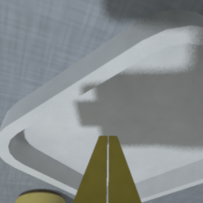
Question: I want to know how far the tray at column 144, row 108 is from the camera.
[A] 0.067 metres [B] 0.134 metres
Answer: B

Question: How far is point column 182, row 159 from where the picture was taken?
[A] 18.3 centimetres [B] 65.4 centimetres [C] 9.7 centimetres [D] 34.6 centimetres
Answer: A

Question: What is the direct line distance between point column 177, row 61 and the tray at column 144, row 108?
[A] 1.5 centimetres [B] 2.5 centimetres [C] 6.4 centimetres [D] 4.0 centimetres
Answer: D

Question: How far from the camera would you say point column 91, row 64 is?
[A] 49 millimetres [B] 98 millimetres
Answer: B

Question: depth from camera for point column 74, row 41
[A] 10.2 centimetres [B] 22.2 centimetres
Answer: A

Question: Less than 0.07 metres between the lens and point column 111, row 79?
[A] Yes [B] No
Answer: B

